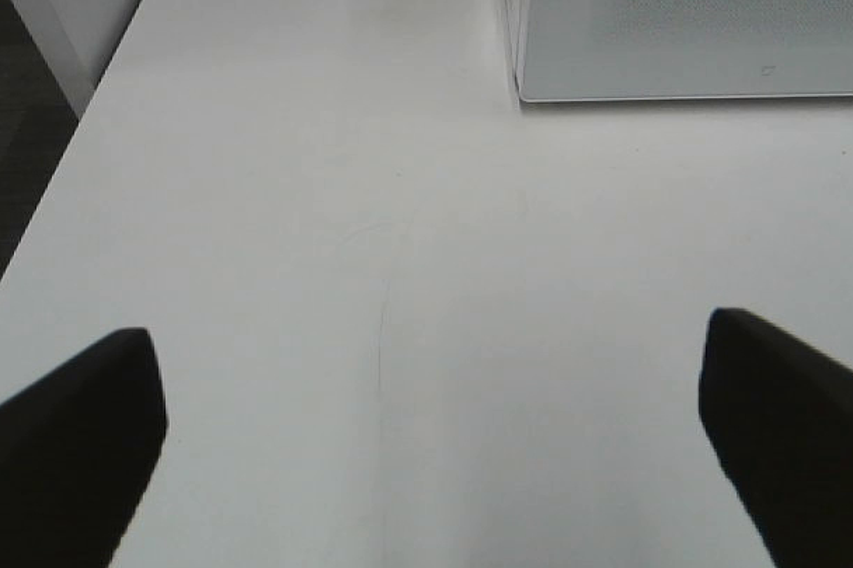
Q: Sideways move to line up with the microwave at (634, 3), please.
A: right by 141 mm
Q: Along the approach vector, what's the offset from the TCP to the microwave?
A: 386 mm
